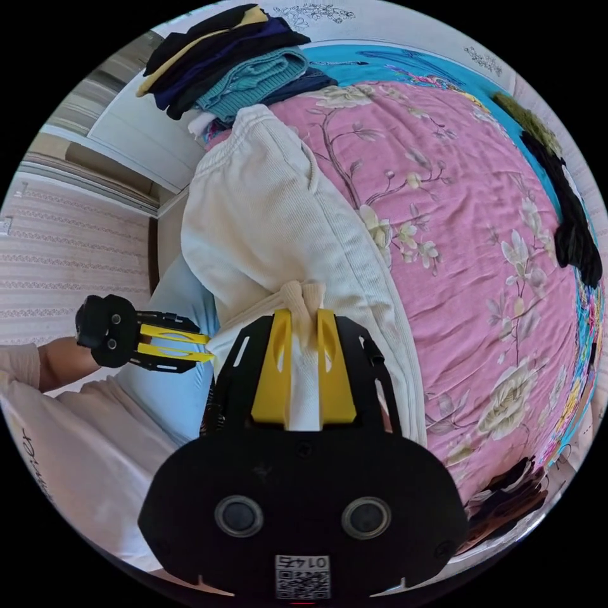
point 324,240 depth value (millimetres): 186
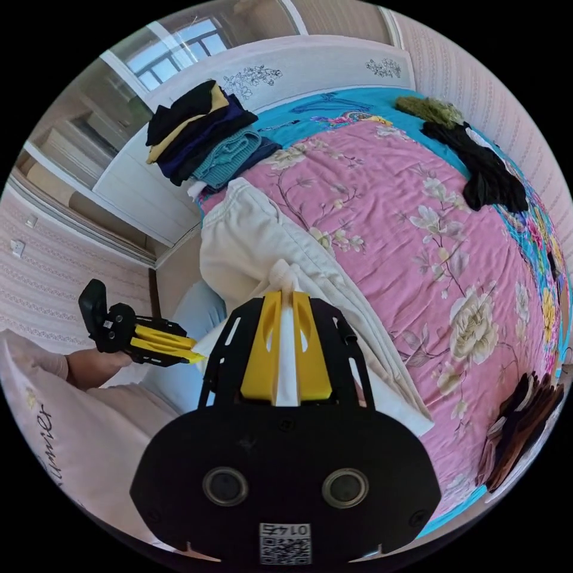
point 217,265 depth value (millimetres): 394
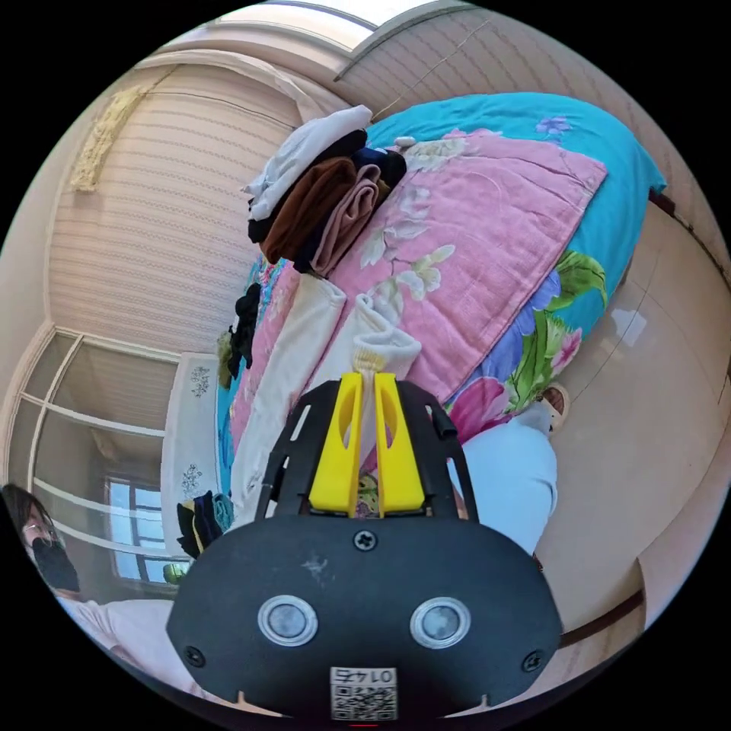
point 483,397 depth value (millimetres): 223
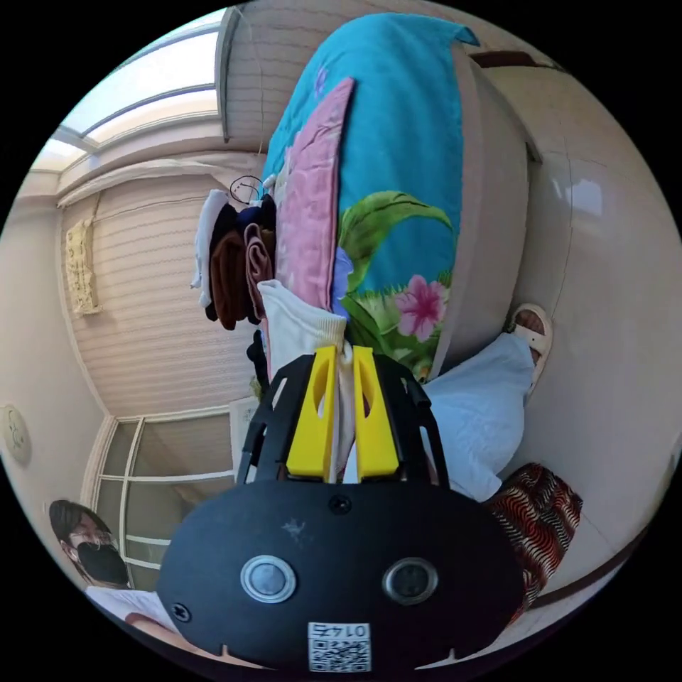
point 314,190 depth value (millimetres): 175
